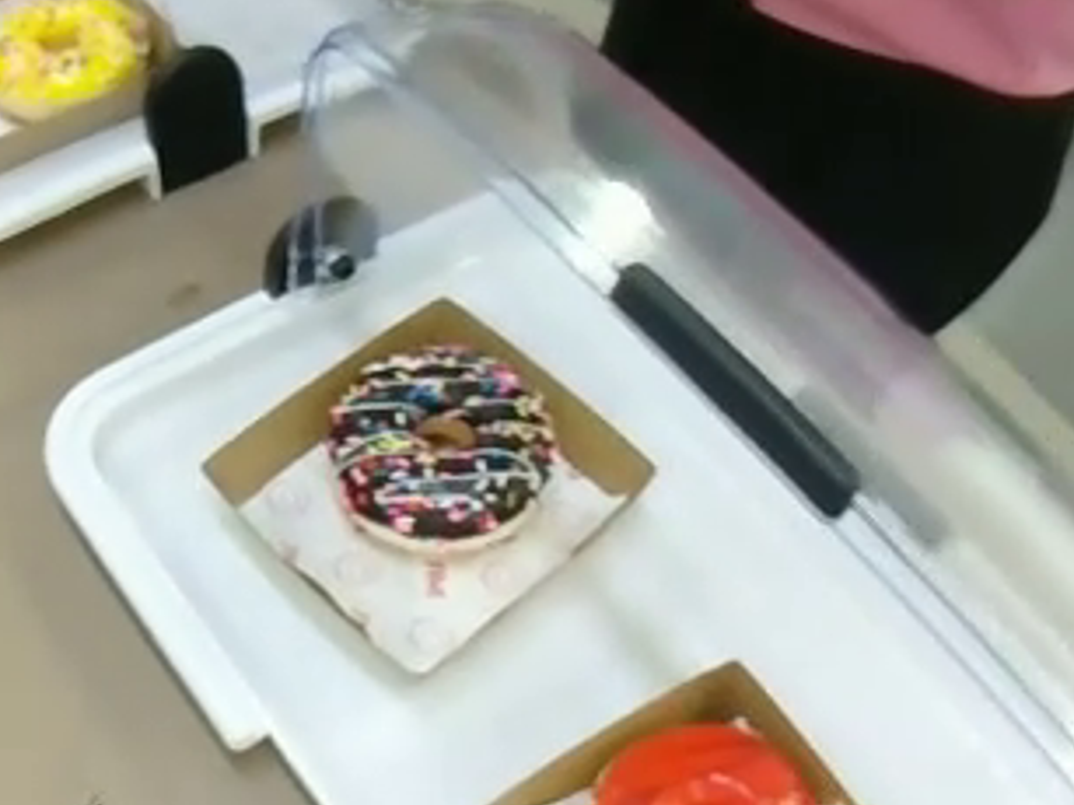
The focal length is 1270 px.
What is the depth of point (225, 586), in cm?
50.7
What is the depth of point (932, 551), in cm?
31.7
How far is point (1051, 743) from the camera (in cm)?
29.7
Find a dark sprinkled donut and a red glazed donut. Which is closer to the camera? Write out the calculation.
Dark sprinkled donut: pixel (442, 442), depth ≈ 52.3 cm
Red glazed donut: pixel (715, 782), depth ≈ 43.8 cm
Comparison: 43.8 < 52.3
Closer to the camera: red glazed donut
